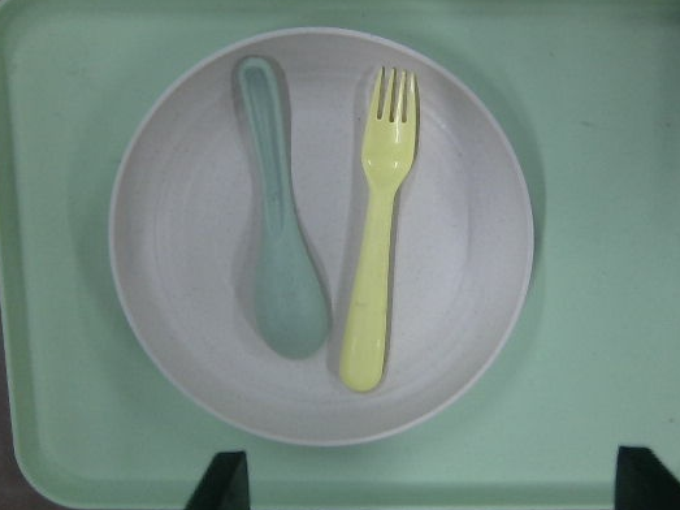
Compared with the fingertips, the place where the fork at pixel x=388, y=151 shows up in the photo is higher.
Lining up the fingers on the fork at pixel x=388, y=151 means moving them 1.0 cm left and 8.7 cm up.
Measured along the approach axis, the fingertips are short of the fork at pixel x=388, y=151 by 11.4 cm.
